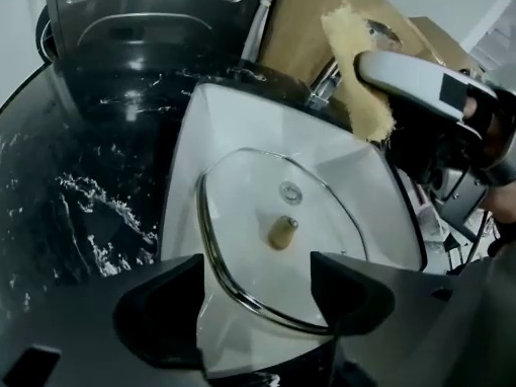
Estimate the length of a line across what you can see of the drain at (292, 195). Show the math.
Physical span ≈ 5.9 cm
Endpoints: (281, 184), (300, 202)
Span in the image = √((300 - 281)² + (202 - 184)²) = 26 px
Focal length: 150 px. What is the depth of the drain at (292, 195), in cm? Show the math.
Distance from the camera = focal length · physical span / span in the image = 150 · 5.9 / 26 = 34.0 cm
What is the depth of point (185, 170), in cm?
15.3
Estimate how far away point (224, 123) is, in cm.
25.1
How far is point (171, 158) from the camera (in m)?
0.103
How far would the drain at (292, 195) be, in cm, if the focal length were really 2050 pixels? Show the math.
Distance from the camera = focal length · physical span / span in the image = 2050 · 5.9 / 26 = 465.2 cm
